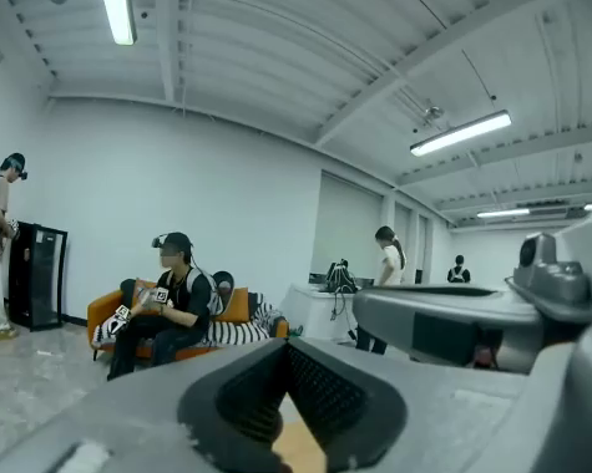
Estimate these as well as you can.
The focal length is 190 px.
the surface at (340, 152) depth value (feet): 9
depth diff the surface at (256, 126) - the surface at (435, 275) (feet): -6
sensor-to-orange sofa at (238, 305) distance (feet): 6
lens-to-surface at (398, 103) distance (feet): 5
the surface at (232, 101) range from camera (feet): 6
